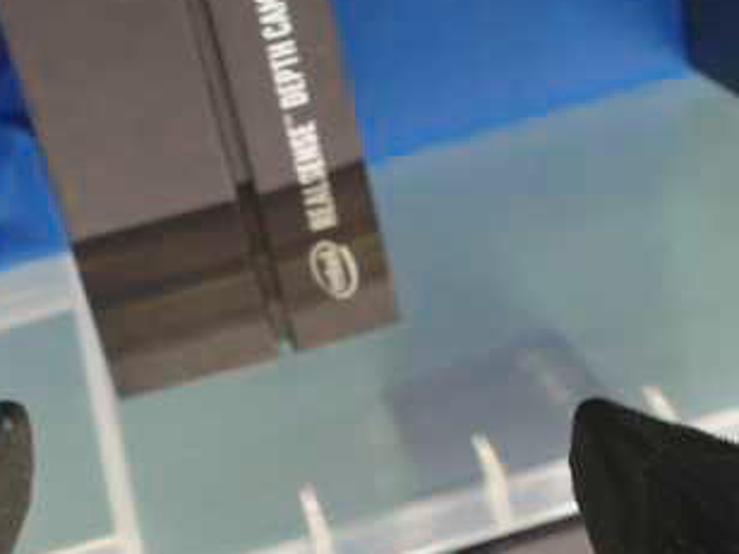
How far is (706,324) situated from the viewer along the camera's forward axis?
0.285 metres

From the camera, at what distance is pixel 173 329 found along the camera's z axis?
0.274 metres

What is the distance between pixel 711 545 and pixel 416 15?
24.9 centimetres

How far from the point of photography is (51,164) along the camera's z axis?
0.260 m

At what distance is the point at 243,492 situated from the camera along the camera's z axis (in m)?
0.258

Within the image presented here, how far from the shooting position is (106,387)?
0.985ft

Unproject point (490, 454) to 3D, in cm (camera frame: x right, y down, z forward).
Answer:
(2.0, 3.0, 25.6)

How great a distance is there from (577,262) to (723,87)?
0.069 m

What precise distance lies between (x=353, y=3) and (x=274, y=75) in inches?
3.79

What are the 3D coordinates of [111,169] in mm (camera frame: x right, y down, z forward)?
(-44, -19, 262)

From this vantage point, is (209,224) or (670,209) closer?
(209,224)

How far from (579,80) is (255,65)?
13.3cm

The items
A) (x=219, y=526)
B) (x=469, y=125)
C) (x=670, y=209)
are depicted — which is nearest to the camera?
(x=219, y=526)

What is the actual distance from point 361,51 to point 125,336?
11.4 centimetres

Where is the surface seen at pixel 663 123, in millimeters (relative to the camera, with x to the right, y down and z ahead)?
(68, -35, 361)

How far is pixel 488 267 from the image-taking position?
31.7 centimetres

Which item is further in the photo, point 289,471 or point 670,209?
point 670,209

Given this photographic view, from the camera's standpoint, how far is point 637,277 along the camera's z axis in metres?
0.305

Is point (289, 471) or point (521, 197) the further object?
point (521, 197)

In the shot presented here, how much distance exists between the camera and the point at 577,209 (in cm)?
33.3

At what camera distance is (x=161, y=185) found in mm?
265

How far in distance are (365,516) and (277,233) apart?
0.056 m

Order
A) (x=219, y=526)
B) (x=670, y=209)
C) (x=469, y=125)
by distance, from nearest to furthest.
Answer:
(x=219, y=526)
(x=670, y=209)
(x=469, y=125)
